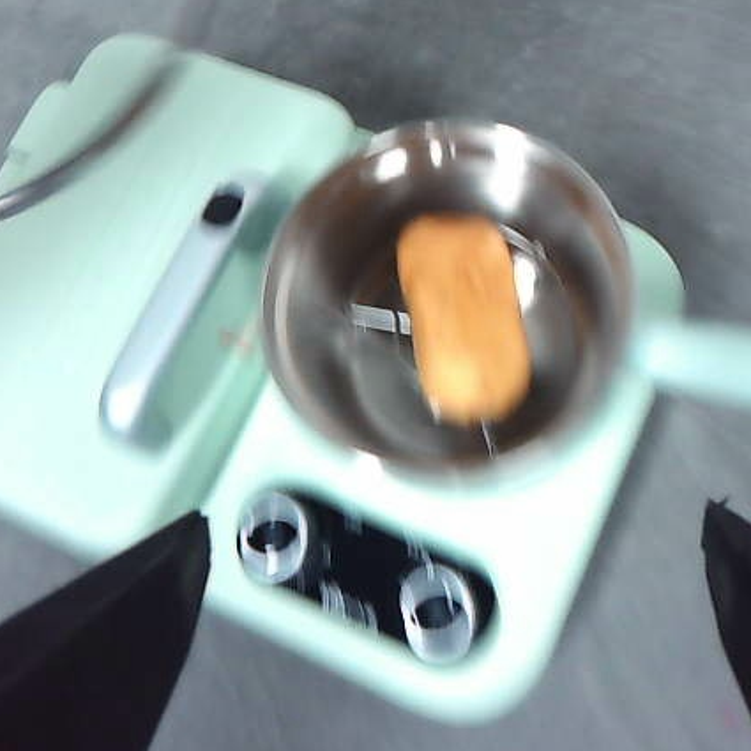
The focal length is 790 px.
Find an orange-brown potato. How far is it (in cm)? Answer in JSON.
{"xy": [455, 262], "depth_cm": 32.4}
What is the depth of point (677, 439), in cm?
43.3
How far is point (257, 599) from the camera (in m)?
0.383
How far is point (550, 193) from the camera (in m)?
0.319
